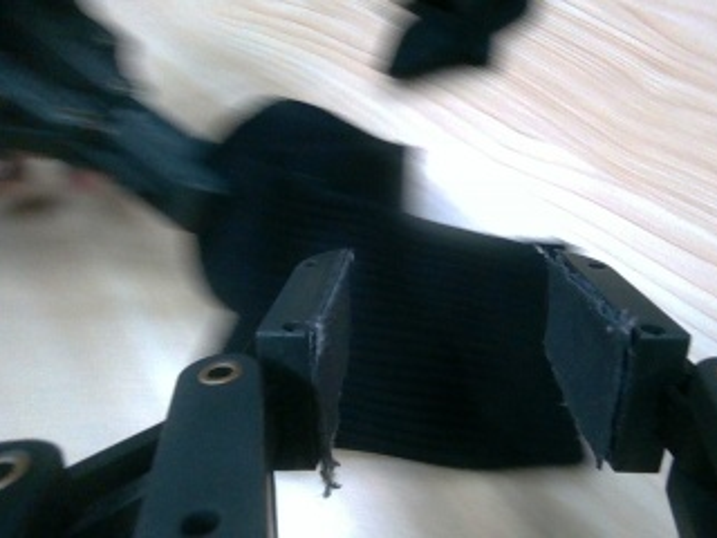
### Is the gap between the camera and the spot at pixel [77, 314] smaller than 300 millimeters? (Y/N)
Y

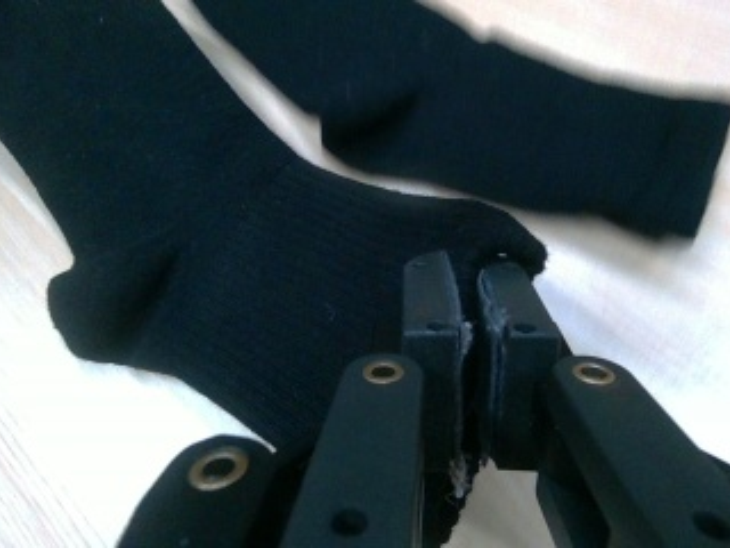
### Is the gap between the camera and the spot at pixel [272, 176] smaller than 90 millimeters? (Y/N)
N

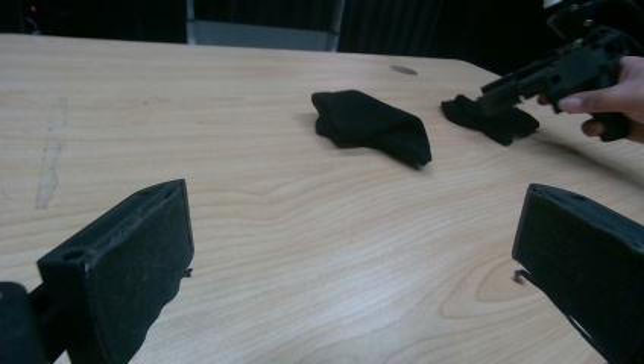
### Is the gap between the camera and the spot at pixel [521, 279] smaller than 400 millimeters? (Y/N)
Y

